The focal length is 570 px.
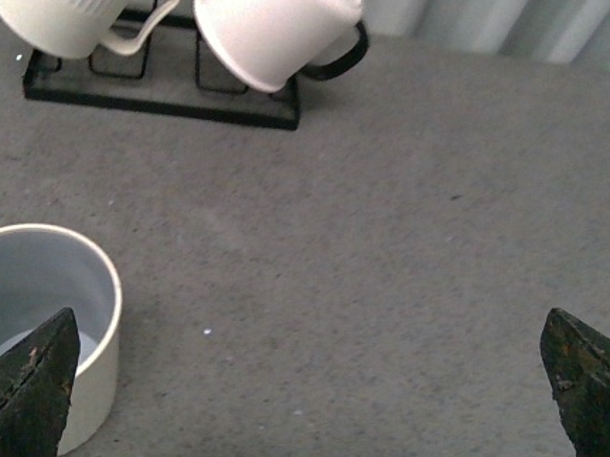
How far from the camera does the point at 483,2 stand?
613 mm

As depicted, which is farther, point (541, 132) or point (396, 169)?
point (541, 132)

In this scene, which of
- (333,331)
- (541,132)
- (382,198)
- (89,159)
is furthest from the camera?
(541,132)

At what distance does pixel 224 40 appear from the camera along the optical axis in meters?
0.378

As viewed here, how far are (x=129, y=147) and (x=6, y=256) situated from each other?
18.1cm

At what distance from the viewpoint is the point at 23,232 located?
0.243 m

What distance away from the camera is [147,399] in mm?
305

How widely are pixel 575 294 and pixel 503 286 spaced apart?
5.9 centimetres

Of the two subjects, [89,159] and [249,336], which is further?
[89,159]

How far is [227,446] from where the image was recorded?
30.2 centimetres

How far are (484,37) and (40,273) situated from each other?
0.546 m

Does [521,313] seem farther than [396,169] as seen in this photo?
No

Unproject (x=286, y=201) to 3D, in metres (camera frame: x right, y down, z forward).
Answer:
(-0.014, -0.020, 0.420)

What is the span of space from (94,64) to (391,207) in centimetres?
27.2

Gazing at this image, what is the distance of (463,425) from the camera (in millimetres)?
346

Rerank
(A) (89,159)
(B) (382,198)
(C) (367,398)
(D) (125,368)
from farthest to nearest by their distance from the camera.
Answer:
(B) (382,198)
(A) (89,159)
(C) (367,398)
(D) (125,368)

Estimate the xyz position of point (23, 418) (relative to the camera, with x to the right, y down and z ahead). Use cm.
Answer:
(-3.9, 2.7, 7.7)

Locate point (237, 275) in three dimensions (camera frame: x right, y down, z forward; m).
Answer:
(-0.045, 0.030, 0.369)

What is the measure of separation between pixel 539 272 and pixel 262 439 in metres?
0.253

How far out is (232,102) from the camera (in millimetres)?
472

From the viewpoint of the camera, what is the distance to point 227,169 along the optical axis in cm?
42.6

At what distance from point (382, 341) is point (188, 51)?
1.016ft

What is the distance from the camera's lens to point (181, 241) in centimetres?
37.4
